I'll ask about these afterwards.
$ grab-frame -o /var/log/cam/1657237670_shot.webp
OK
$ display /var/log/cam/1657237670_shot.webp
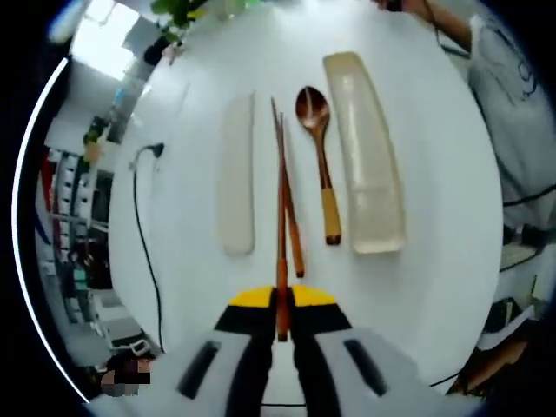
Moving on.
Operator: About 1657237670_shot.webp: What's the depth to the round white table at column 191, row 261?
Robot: 256 mm
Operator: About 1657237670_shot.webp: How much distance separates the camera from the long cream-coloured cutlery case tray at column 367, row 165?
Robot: 166 mm
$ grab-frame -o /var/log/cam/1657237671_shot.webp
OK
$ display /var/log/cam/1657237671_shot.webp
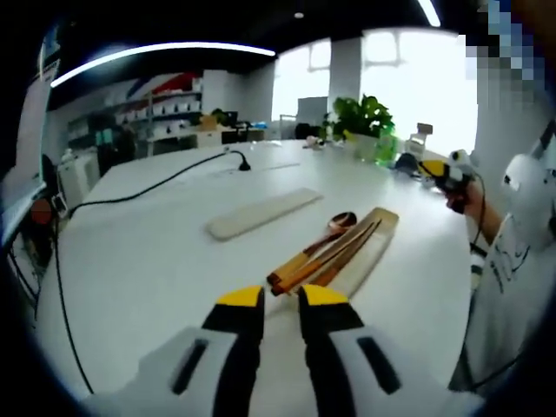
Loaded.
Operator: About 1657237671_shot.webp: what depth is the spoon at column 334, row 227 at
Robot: 259 mm
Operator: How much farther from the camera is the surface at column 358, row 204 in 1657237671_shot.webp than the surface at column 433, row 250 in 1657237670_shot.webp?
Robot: 231 mm
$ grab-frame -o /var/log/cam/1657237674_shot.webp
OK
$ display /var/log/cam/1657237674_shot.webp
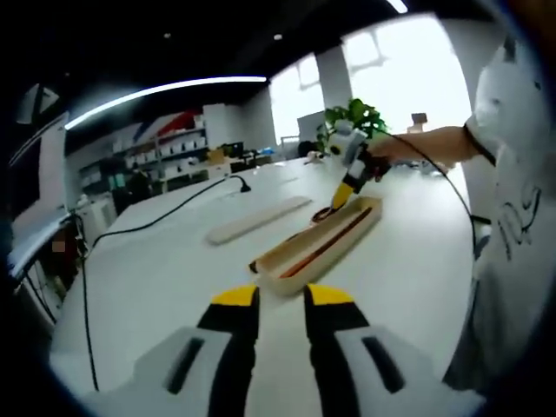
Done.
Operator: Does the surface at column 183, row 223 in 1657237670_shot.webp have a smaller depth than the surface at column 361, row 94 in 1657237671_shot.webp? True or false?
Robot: true
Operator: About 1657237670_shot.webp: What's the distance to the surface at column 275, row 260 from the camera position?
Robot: 198 mm
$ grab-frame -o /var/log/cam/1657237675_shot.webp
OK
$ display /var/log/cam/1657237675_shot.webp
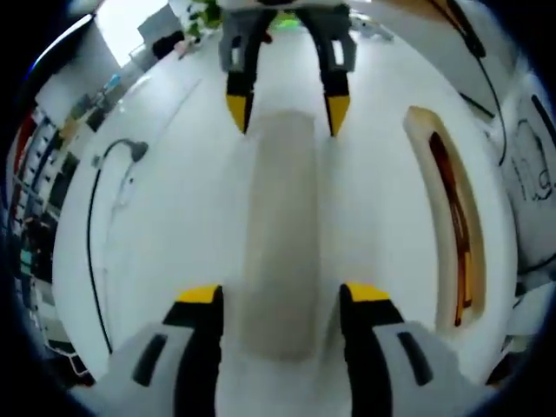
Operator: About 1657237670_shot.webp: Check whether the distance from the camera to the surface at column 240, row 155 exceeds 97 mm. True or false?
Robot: true
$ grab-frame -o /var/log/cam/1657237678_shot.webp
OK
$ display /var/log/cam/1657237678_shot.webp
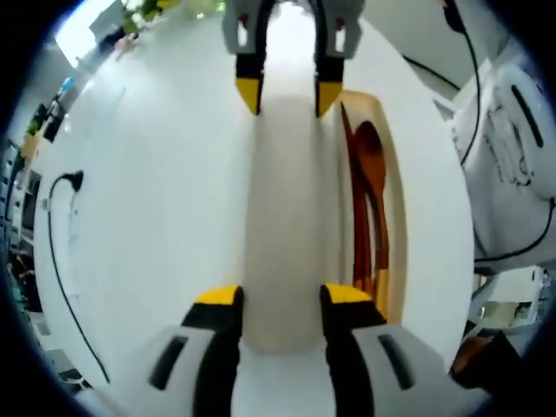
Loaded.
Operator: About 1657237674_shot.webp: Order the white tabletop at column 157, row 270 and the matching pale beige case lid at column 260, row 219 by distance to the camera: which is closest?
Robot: the white tabletop
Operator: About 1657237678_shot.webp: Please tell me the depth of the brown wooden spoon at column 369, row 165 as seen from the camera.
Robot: 145 mm
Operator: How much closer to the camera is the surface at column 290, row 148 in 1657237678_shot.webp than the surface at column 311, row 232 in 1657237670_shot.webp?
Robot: 29 mm
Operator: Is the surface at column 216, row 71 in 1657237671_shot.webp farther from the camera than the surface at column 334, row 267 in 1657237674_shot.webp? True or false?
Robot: true
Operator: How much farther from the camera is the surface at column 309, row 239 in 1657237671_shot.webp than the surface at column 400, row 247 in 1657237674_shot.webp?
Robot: 54 mm
